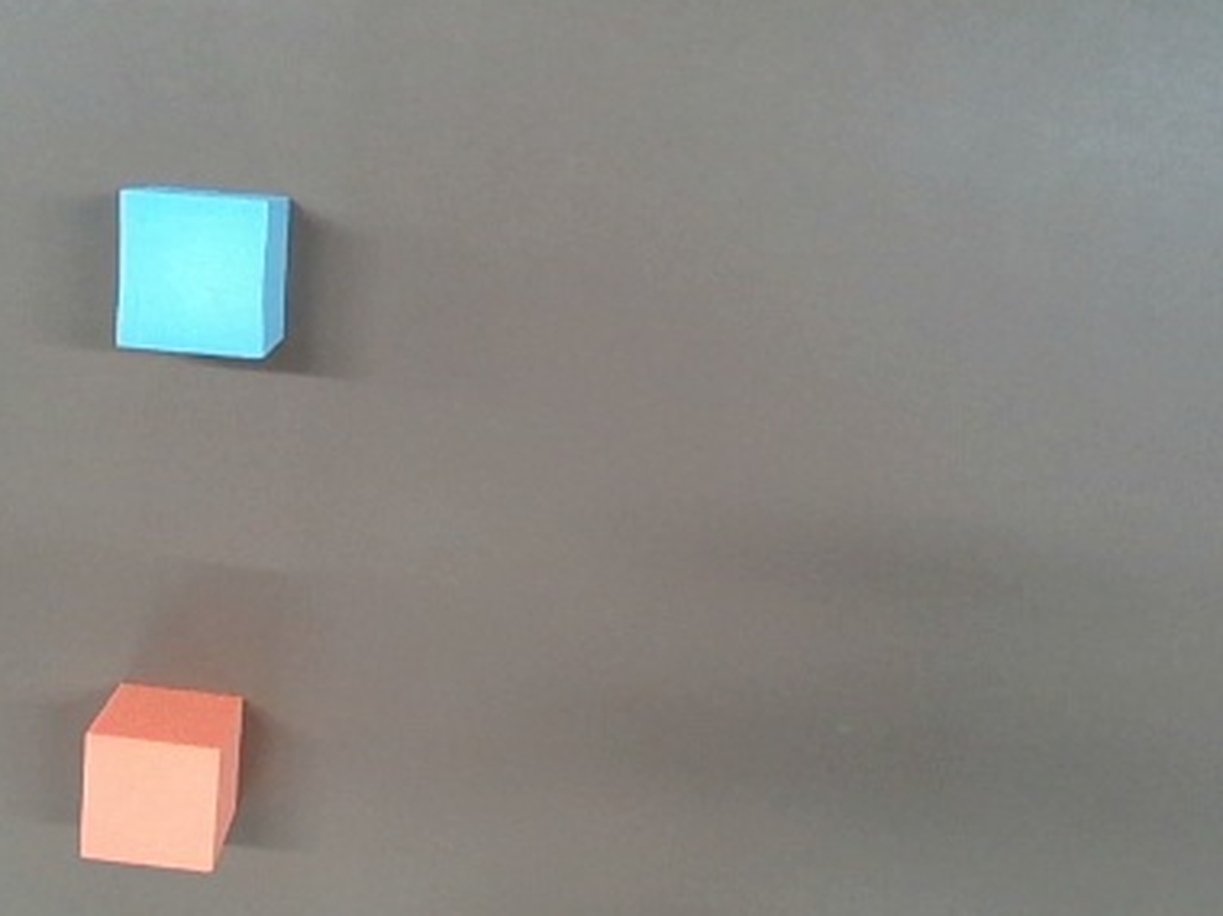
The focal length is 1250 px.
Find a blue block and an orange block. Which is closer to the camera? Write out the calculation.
Blue block: at (201, 249), depth ≈ 48.4 cm
Orange block: at (166, 743), depth ≈ 54.6 cm
Comparison: 48.4 < 54.6
Answer: blue block
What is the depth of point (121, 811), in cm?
55.3
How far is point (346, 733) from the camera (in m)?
0.61
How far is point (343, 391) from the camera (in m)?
0.56
